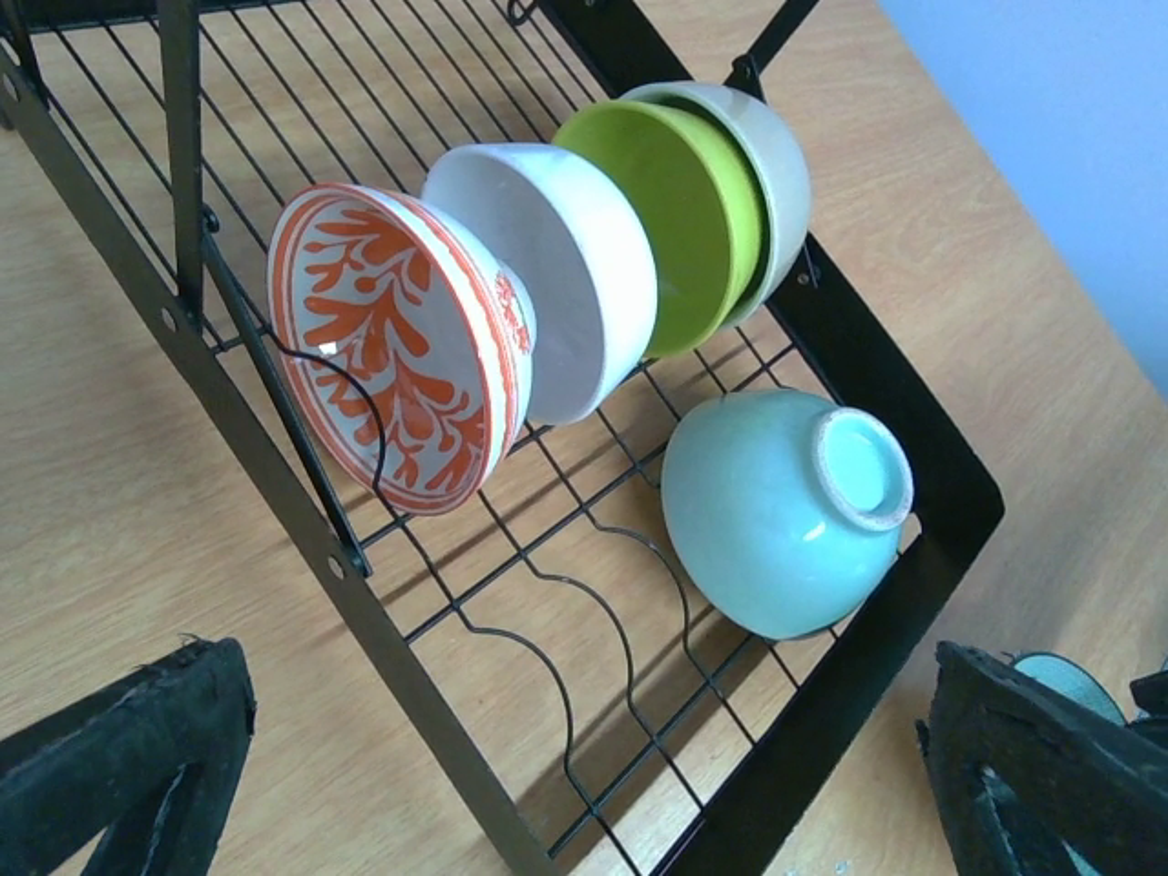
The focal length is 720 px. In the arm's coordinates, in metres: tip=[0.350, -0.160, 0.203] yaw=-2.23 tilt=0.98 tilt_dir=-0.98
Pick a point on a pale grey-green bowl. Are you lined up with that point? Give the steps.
Pale grey-green bowl: pixel (780, 165)
Where the gripper would land if lowered vertically: (350, 742)
Error right in the picture ≈ 0.121 m
Error up in the picture ≈ 0.220 m
Picture right, in the arm's axes = (cos(yaw), sin(yaw)) = (cos(-2.23), sin(-2.23)) = (-0.612, -0.790)
Picture up, in the arm's axes = (-sin(yaw), cos(yaw)) = (0.790, -0.612)
Move = error right × picture right + error up × picture up = 0.121 × (-0.612, -0.790) + 0.220 × (0.790, -0.612) = (0.100, -0.230) m
Goal = tip + move = (0.350, -0.160) + (0.100, -0.230) = (0.450, -0.390) m
Distance to move = √(0.100² + (-0.230)²) = 0.251 m
Lined up (within 0.02 m)? 0.251 ≥ 0.02, so no
